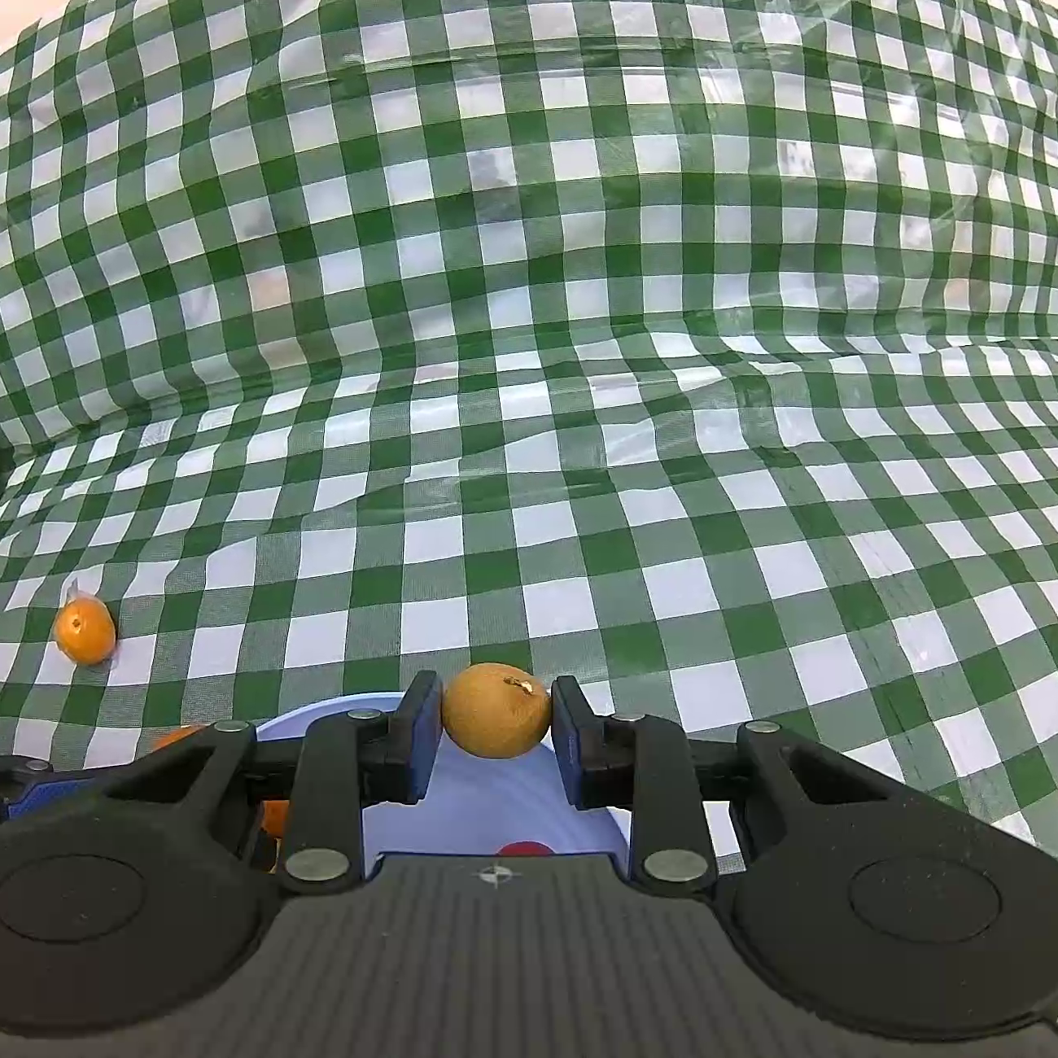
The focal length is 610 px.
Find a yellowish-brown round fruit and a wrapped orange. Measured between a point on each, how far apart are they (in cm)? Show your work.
Yellowish-brown round fruit: at (496, 710), depth ≈ 12.7 cm
Wrapped orange: at (85, 630), depth ≈ 28.1 cm
Offset across the image ≈ 23.2 cm
Depth offset = 28.1 − 12.7 = 15.4 cm
Straight-line distance = √(offset across the image² + depth offset²) = √(23.2² + 15.4²) = 27.8 cm
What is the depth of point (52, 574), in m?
0.348
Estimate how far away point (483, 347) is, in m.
0.463
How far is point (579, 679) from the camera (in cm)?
26.6
